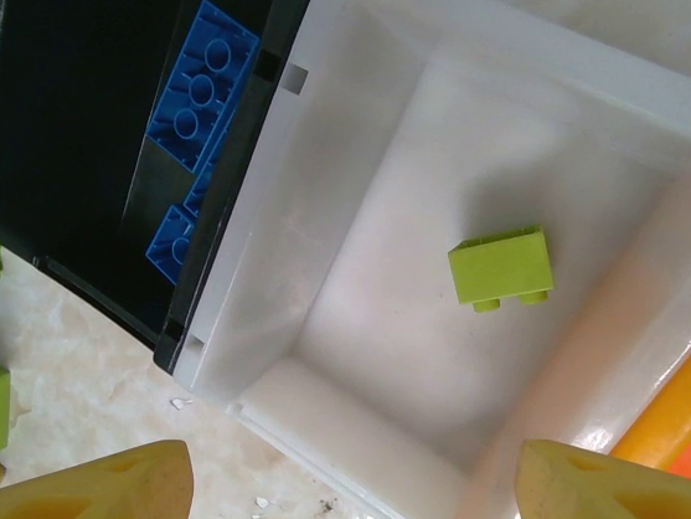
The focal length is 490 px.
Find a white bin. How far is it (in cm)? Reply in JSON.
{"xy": [364, 442], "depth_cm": 20.7}
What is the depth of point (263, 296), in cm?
17.5
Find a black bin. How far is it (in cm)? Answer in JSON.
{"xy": [67, 126], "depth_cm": 20.3}
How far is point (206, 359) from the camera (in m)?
0.16
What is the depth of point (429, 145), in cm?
19.5
